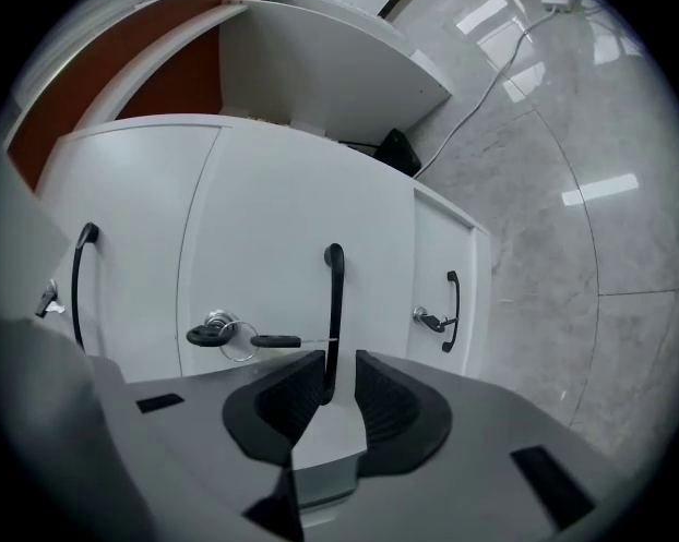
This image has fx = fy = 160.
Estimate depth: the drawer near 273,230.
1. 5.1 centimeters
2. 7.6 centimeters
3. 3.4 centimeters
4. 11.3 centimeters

4. 11.3 centimeters

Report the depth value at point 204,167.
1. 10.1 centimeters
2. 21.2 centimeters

1. 10.1 centimeters

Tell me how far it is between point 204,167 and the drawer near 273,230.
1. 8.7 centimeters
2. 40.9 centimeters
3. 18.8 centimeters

1. 8.7 centimeters

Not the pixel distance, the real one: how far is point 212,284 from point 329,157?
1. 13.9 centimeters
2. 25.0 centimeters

1. 13.9 centimeters

